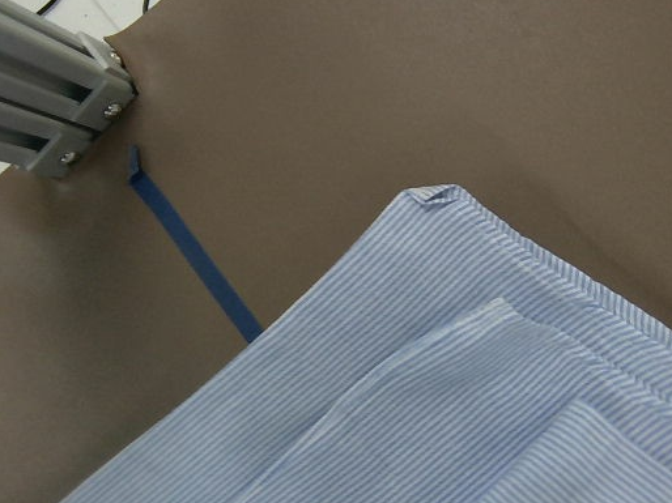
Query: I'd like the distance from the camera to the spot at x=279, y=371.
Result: 0.250 metres
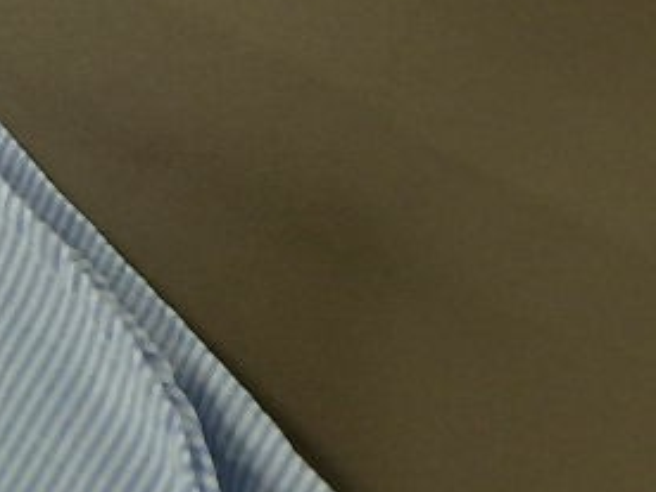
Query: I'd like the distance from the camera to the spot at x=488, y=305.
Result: 0.199 metres
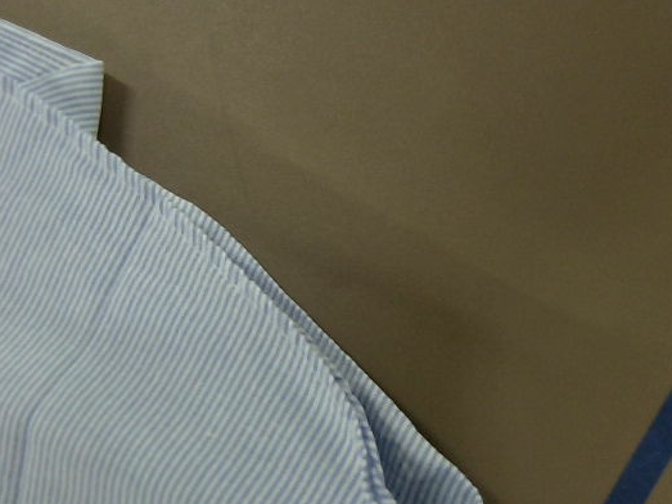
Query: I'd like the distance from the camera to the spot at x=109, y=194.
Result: 0.203 metres
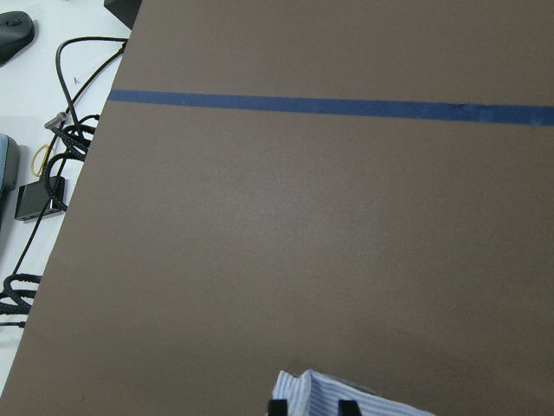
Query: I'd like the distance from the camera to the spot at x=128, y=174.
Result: 0.299 metres
